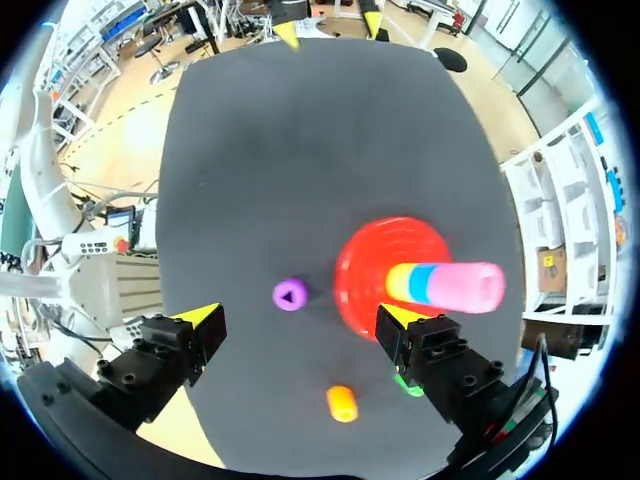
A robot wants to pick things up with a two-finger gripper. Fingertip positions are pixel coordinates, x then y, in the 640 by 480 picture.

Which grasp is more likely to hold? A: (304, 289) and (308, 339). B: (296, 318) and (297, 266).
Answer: B

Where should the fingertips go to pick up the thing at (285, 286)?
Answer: [[274, 278], [310, 306]]

